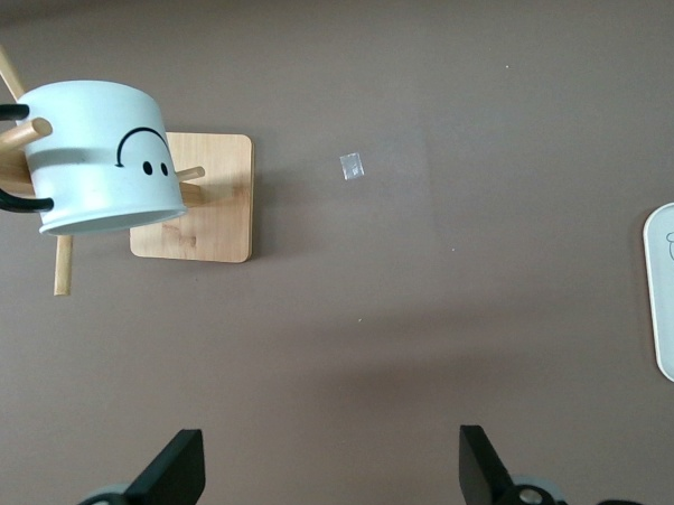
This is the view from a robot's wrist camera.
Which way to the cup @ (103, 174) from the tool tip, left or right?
left
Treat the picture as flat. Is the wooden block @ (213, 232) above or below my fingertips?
above
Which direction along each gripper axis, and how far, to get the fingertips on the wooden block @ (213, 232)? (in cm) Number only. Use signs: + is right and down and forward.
(-18.1, -8.0, 40.0)
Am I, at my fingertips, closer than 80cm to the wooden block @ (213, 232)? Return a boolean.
true
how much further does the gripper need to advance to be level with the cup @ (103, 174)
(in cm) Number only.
11.8
